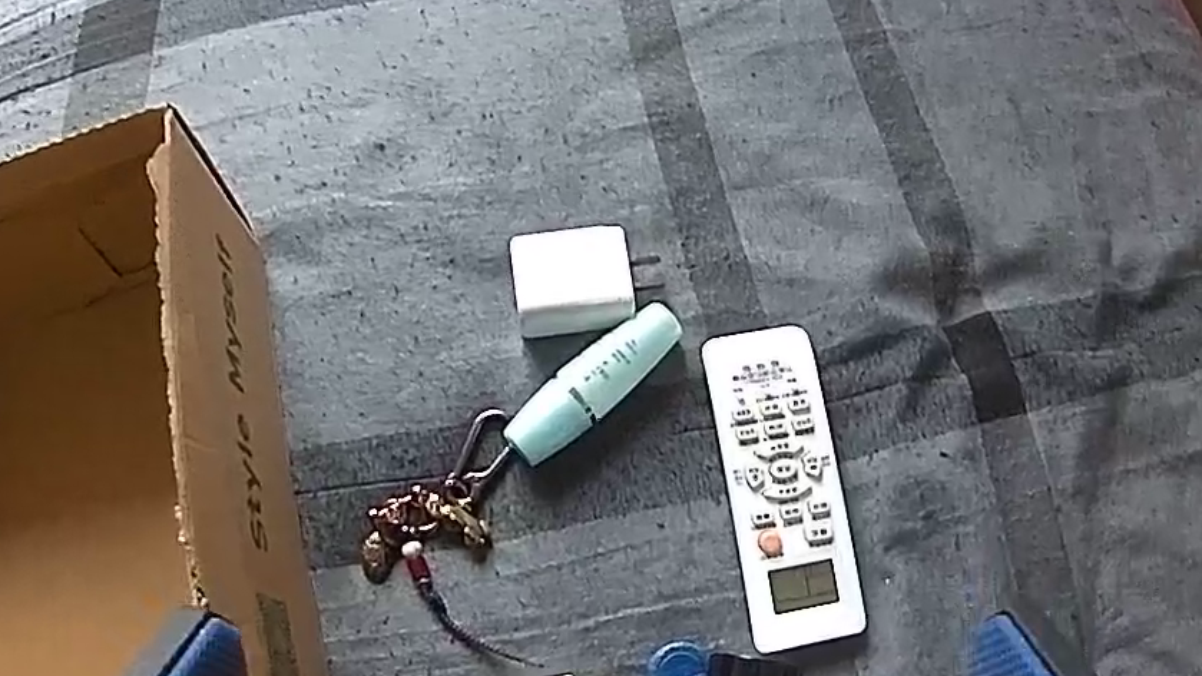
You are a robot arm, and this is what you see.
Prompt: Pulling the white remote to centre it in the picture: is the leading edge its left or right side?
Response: Left.

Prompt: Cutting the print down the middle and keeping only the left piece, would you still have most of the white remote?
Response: No.

